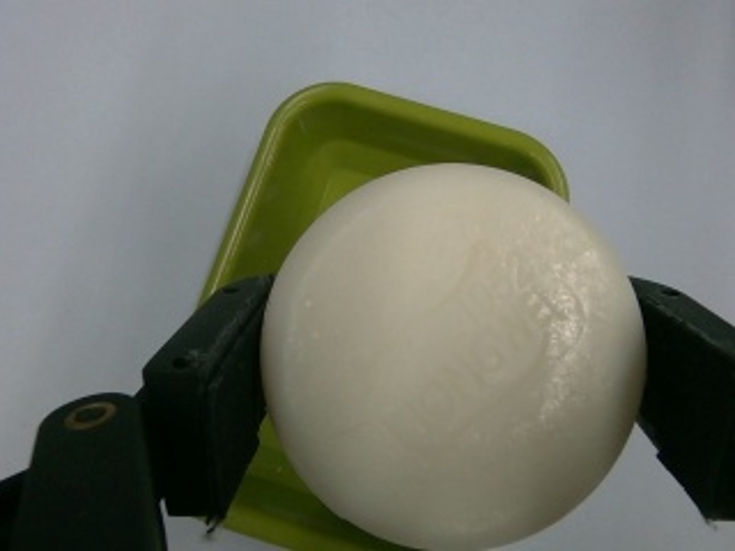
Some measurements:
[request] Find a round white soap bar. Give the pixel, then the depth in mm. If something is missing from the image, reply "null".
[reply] (x=453, y=354), 74 mm
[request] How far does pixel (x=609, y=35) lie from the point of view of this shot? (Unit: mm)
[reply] 193 mm
